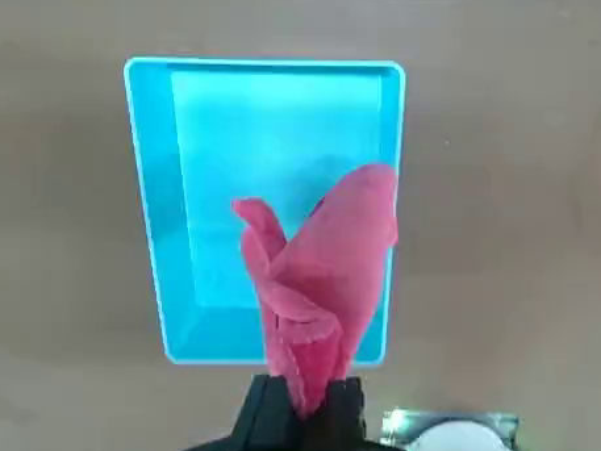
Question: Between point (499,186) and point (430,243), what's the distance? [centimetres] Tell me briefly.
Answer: A string stretched from point (499,186) to point (430,243) would measure 10.5 centimetres.

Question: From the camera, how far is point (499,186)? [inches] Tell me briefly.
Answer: The camera is separated from point (499,186) by 22.6 inches.

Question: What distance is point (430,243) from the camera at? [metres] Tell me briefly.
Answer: Seen from the camera, point (430,243) lies at a depth of 0.609 metres.

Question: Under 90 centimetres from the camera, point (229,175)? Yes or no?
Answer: Yes

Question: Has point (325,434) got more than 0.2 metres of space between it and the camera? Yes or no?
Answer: No

